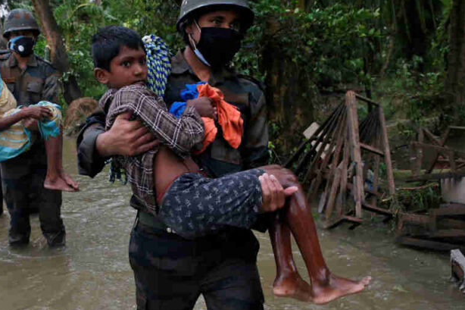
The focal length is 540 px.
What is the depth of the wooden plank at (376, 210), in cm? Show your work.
Endpoints: (362, 206), (393, 214)
Actual span ~ 31.9 cm
Span in the image = sqrt((393 - 362)**2 + (214 - 206)**2) = 32 px
Depth = focal length * actual span / span in the image = 540 * 31.9 / 32 = 538.3 cm
